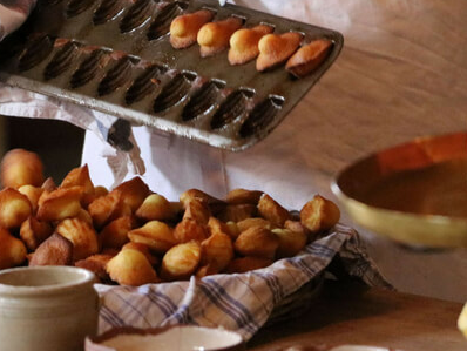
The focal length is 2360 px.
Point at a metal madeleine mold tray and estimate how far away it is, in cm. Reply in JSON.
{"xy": [143, 63], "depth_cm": 260.8}
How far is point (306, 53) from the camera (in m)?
2.492
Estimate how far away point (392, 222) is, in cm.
180.8
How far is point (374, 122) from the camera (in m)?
2.747
